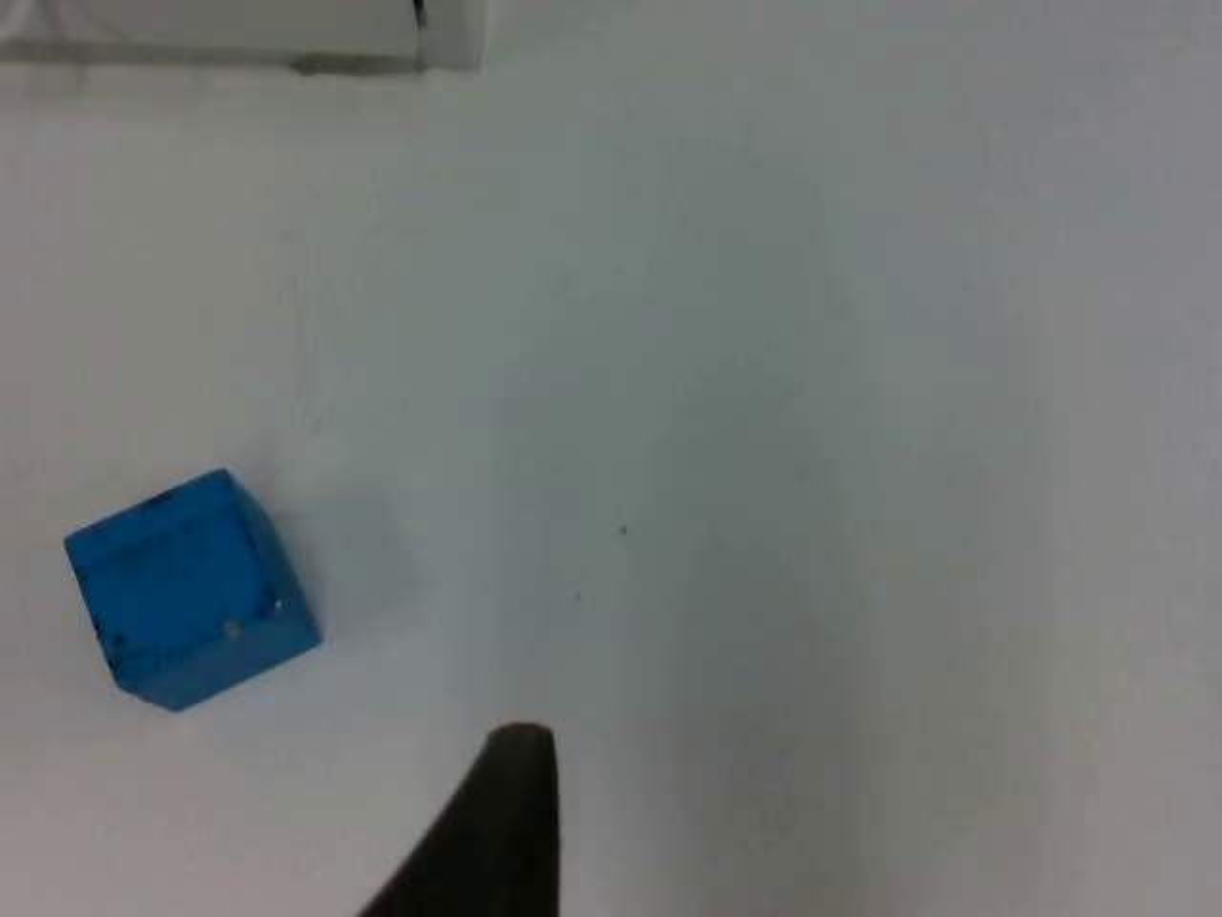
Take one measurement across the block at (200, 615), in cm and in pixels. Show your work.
Physical size ≈ 6.4 cm
Opposite edges: (148, 500), (232, 686)
Apparent size = √((232 − 148)² + (686 − 500)²) = 204 px
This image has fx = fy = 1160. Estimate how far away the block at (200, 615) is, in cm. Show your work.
Depth = focal length × physical size / apparent size = 1160 × 6.4 / 204 = 36.4 cm
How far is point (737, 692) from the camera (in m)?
0.372
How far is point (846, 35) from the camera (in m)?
0.453
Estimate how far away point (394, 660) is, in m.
0.375
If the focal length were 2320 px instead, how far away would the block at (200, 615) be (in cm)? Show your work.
Depth = focal length × physical size / apparent size = 2320 × 6.4 / 204 = 72.8 cm
